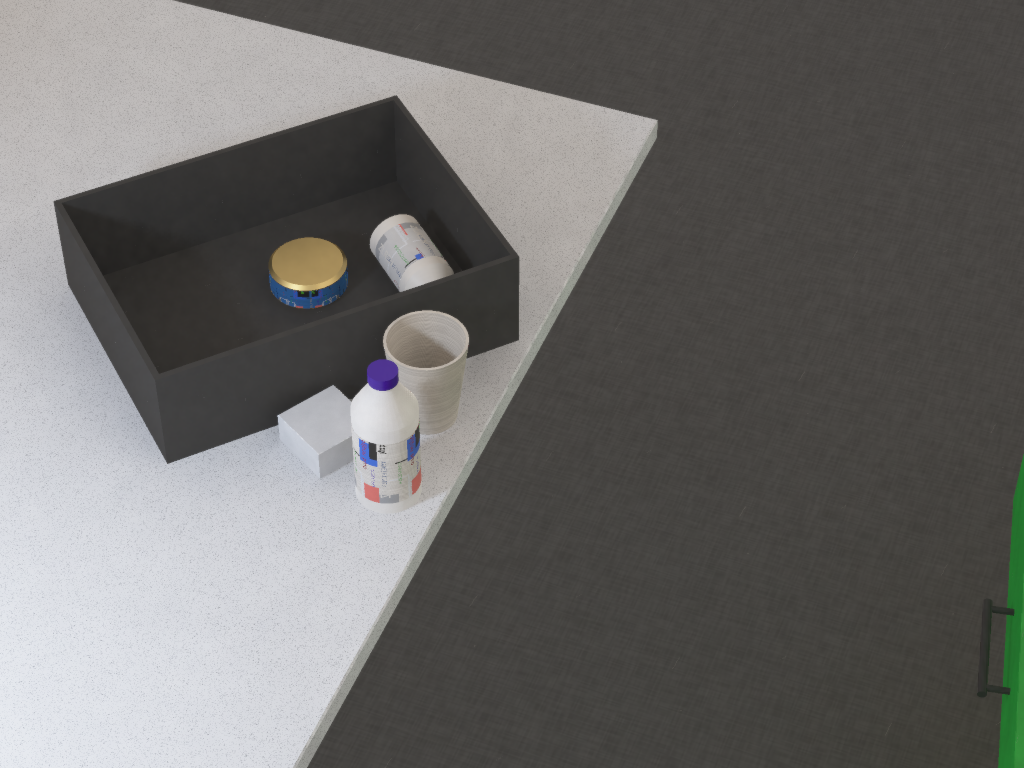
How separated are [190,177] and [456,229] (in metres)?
0.293

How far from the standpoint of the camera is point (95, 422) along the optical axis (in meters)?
2.435

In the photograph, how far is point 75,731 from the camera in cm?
215.9

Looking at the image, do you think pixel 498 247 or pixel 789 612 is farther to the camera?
pixel 789 612

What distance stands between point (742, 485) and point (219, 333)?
3.411 feet

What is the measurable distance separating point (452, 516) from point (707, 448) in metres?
0.385

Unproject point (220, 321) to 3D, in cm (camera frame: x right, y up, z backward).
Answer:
(-31.3, 6.7, -253.8)

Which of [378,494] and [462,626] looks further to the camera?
[462,626]

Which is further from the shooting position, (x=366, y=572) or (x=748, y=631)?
(x=748, y=631)

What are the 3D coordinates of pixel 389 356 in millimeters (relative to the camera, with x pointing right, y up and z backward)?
(-122, 27, -2353)

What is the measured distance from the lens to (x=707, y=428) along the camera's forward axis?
340.1 centimetres

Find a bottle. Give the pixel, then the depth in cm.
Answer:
(407, 253), 252.9 cm

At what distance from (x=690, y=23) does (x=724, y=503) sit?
3.656 feet

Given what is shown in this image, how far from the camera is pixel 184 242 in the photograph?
2.613 metres

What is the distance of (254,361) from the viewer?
7.731 ft

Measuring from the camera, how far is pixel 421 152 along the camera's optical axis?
2591 mm

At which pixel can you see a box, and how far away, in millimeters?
[319,431], 2377 millimeters

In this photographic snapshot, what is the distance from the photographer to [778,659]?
3105mm

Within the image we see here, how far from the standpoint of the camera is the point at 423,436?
2.422 meters
